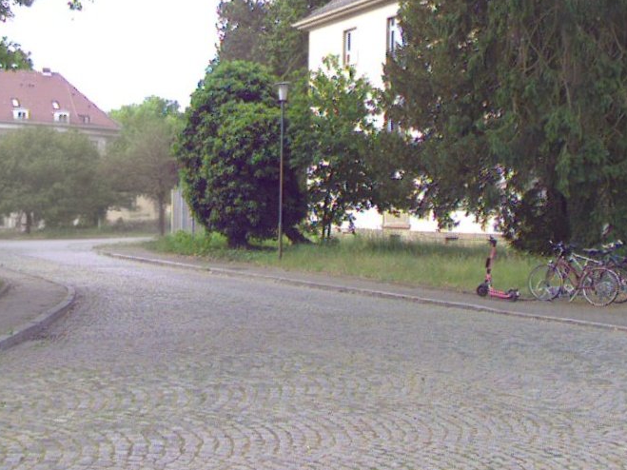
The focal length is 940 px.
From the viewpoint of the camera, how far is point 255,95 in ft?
111

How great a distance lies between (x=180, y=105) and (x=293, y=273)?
12166 millimetres

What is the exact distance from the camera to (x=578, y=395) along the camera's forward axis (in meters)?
8.43

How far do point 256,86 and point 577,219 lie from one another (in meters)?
12.7

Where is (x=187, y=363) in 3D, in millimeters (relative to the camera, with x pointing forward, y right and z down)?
(9399, -1281, 1253)

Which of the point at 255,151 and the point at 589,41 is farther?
the point at 255,151

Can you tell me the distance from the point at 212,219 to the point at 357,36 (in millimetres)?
18779

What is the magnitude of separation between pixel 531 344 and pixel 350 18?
3946cm

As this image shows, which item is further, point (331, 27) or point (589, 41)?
point (331, 27)

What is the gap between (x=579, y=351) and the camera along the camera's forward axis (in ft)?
36.2

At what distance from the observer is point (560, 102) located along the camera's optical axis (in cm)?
2436

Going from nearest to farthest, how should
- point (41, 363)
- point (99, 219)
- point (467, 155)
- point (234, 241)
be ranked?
point (41, 363)
point (467, 155)
point (234, 241)
point (99, 219)

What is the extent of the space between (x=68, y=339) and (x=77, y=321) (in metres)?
2.17

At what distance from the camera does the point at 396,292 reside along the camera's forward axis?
20.1 metres

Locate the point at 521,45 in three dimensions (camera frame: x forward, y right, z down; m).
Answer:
(25.65, 5.33, -4.80)

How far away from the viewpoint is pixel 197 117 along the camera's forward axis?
3337 centimetres

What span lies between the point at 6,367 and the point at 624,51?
1958cm

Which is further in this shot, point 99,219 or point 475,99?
point 99,219

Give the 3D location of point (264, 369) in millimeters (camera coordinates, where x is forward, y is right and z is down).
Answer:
(9105, -493, 1247)

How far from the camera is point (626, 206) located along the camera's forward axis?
2457cm

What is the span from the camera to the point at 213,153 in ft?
106

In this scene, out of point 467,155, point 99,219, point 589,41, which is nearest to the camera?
point 467,155

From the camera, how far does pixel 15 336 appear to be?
11754mm
